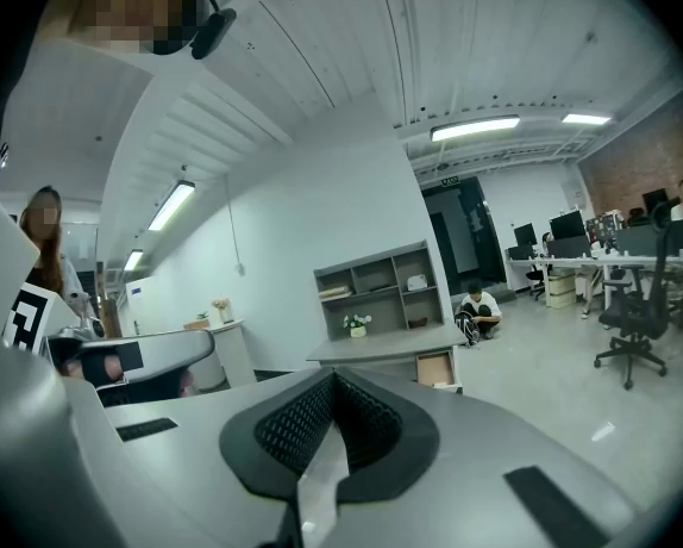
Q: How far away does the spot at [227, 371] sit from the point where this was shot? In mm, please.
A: Maybe 1415 mm.
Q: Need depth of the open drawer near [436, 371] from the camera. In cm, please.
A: It's roughly 86.5 cm from the lens.
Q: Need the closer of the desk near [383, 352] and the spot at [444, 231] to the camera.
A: Pretty sure it's the desk near [383, 352].
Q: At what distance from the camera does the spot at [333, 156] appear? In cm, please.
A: Around 142.6 cm.
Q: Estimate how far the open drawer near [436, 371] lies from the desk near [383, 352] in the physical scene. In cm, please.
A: Roughly 31.9 cm.
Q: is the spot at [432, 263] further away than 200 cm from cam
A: no
